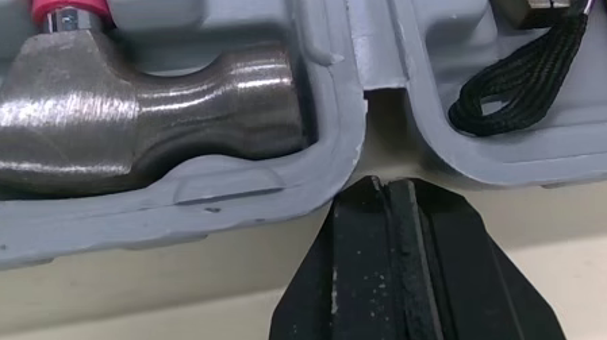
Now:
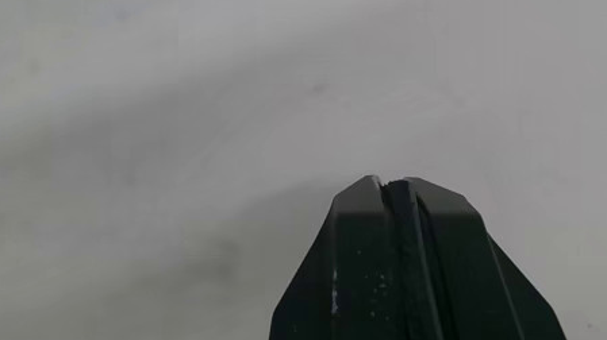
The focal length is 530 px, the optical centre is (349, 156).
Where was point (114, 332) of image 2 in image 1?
out of view
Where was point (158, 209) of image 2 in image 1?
out of view
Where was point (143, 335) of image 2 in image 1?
out of view
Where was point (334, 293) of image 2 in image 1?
on the gripper
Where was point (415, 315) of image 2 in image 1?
on the gripper
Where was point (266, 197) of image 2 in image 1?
out of view
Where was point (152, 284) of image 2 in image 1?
out of view
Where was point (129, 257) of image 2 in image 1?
out of view
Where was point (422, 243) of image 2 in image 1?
on the gripper
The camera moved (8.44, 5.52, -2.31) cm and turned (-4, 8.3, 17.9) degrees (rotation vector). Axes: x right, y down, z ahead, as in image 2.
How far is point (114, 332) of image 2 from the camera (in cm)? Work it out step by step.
Match in image 1: out of view, so can't triangulate
Estimated depth ≈ 10.7 cm
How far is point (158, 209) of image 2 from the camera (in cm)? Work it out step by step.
Match in image 1: out of view, so can't triangulate
Estimated depth ≈ 11.5 cm
